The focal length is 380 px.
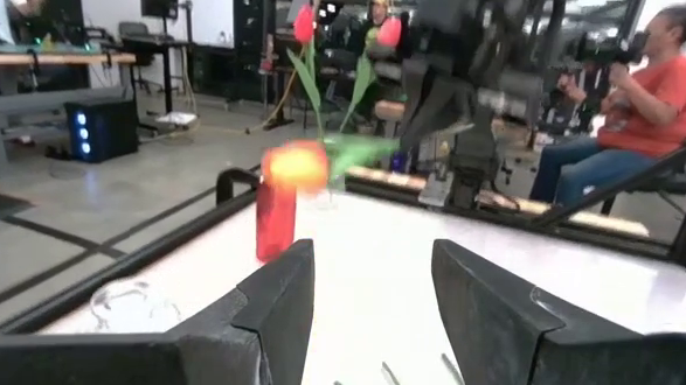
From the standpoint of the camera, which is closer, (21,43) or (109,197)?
(109,197)

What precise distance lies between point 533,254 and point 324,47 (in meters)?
4.59

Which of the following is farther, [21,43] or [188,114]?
[188,114]

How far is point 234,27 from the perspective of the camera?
5.16 metres

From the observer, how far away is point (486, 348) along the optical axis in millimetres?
75

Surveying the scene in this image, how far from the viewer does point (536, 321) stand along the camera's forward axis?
0.202 ft

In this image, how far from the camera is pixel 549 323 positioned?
0.06m

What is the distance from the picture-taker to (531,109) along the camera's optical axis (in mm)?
329

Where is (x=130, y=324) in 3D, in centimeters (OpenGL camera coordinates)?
(-15.1, -9.4, -26.5)

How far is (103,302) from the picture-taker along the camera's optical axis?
271 millimetres

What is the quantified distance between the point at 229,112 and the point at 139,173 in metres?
2.59

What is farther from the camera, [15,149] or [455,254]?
[15,149]

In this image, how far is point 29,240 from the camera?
2.00 metres

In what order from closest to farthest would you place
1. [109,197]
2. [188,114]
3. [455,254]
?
1. [455,254]
2. [109,197]
3. [188,114]

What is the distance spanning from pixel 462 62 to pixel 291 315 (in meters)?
0.34

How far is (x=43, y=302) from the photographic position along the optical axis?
37.8 cm

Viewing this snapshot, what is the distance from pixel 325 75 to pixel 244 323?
5.00 m

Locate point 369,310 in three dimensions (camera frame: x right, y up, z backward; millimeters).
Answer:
(32, -140, -446)

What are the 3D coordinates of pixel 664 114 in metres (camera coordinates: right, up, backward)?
(1.470, 0.355, -1.727)

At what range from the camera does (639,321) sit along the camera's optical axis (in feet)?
1.56

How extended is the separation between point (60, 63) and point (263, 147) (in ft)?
6.16

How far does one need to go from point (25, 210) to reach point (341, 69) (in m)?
3.58

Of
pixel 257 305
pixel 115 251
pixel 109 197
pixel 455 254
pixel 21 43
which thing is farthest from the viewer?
pixel 21 43
